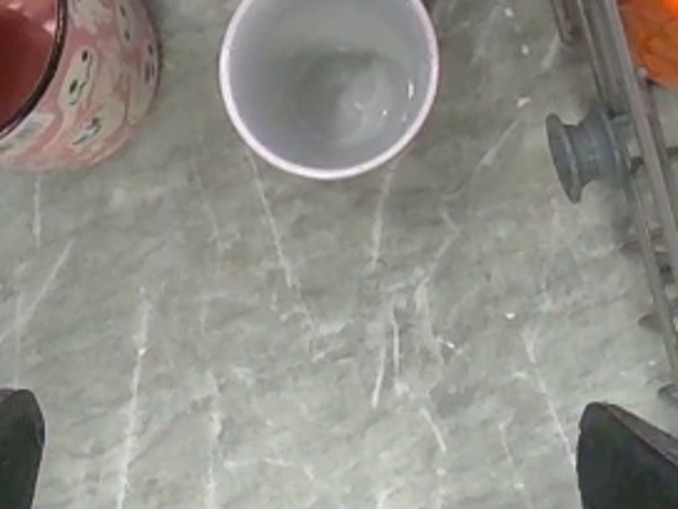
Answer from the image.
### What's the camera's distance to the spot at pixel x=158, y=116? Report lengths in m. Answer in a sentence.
From where the picture was taken, the spot at pixel x=158, y=116 is about 0.398 m away.

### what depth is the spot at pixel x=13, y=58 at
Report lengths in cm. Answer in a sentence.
The distance between the lens and the spot at pixel x=13, y=58 is 39.6 cm.

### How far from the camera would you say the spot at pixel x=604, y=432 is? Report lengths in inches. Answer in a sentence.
The camera is separated from the spot at pixel x=604, y=432 by 5.4 in.

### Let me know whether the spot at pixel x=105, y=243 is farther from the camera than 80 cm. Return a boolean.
False

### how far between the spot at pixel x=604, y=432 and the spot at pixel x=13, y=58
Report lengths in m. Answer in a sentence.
distance from the spot at pixel x=604, y=432 to the spot at pixel x=13, y=58 is roughly 0.326 m

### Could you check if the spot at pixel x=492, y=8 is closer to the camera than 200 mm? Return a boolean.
False

